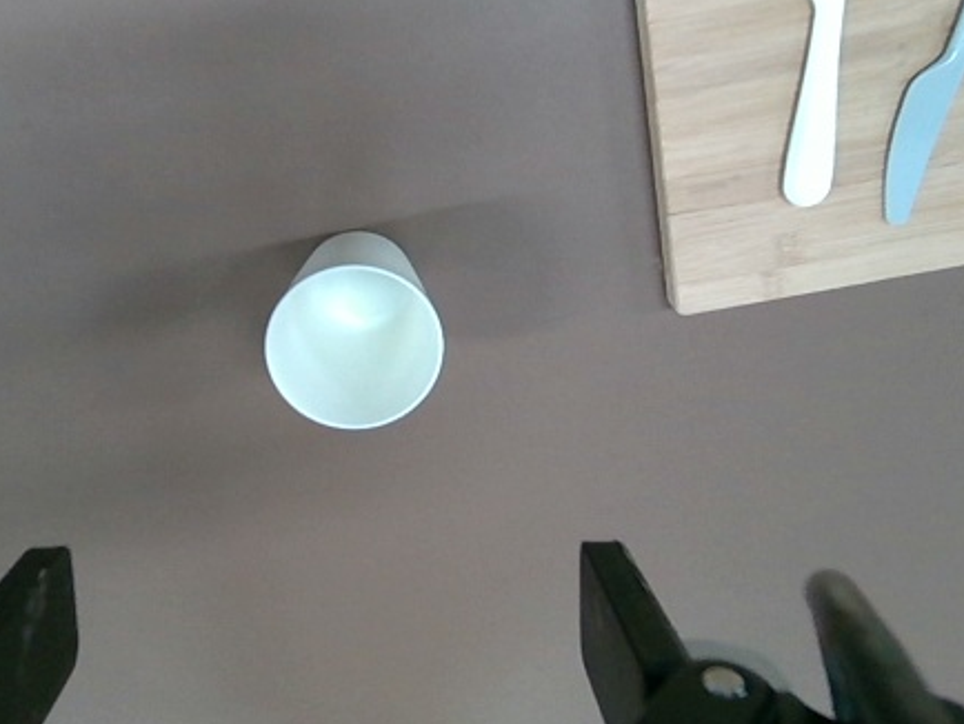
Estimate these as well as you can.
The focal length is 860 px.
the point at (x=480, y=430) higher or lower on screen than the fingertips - higher
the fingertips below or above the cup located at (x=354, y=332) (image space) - below
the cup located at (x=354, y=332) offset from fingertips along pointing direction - 0.282 m
